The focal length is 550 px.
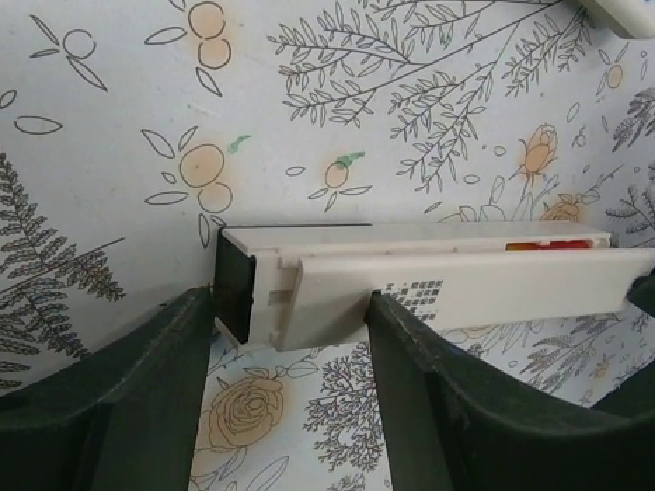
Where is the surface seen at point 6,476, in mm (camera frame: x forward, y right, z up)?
(49, -30, -22)

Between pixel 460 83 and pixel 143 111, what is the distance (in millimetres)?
104

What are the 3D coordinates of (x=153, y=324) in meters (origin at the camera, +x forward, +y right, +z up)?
(0.113, -0.036, -0.016)

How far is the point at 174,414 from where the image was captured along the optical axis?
0.11 meters

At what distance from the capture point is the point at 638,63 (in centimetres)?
22.9

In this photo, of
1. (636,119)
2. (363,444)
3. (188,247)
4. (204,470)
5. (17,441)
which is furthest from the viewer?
(636,119)

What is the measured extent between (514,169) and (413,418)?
5.40 inches

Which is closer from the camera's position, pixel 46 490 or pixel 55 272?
pixel 46 490

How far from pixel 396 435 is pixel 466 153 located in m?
0.11

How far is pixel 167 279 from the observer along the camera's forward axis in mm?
150

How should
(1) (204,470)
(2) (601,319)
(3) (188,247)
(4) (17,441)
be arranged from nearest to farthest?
1. (4) (17,441)
2. (3) (188,247)
3. (1) (204,470)
4. (2) (601,319)

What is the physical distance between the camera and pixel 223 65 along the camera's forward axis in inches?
5.52

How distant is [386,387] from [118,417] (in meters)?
0.07

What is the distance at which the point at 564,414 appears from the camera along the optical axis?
70mm

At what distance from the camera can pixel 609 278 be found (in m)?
0.20

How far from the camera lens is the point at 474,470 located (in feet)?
0.21

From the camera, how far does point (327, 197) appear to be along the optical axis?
169 millimetres

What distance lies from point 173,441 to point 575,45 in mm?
193

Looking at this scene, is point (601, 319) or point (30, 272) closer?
point (30, 272)

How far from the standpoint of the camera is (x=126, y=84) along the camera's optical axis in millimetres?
129

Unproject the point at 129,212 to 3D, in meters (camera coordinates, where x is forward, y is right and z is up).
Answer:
(0.139, -0.051, 0.009)

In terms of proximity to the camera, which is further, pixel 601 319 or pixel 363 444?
pixel 601 319
